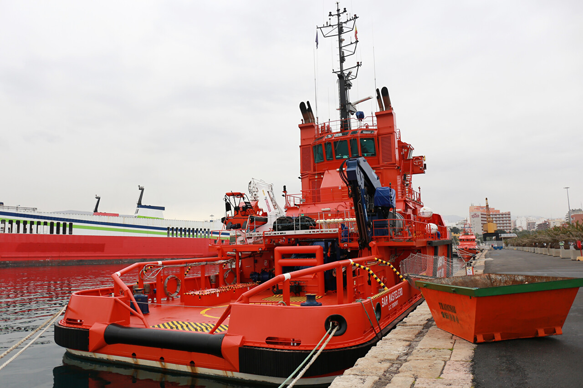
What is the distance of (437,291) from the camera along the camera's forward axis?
254 inches

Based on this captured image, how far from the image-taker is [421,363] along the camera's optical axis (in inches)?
193

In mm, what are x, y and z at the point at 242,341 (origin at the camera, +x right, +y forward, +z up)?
(-764, 5871, -2283)

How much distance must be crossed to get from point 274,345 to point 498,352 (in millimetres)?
3159

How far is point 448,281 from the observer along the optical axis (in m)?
7.42

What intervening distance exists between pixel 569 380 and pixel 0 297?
2058cm

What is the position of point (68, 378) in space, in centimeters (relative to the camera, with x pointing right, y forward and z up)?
(-411, 699, -341)

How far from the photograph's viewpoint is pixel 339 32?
19703 millimetres

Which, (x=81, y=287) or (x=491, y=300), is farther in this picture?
(x=81, y=287)

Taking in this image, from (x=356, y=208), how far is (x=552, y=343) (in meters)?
4.56

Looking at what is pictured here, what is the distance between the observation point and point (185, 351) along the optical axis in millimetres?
6297

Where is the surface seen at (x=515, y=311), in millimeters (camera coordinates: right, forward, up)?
(3257, 5512, -1706)

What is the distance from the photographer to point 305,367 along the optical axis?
5.01 m

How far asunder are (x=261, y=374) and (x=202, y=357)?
112 centimetres

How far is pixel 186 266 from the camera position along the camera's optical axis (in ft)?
33.4

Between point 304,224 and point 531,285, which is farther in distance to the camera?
point 304,224

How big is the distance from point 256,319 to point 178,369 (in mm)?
1805

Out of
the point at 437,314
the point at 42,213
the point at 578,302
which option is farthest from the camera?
the point at 42,213

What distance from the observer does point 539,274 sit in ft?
52.2

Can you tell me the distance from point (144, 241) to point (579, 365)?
4908 centimetres

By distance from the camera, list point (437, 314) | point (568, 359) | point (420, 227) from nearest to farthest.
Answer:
point (568, 359) < point (437, 314) < point (420, 227)

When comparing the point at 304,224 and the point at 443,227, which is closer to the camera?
the point at 304,224

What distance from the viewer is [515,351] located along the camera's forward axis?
17.2ft
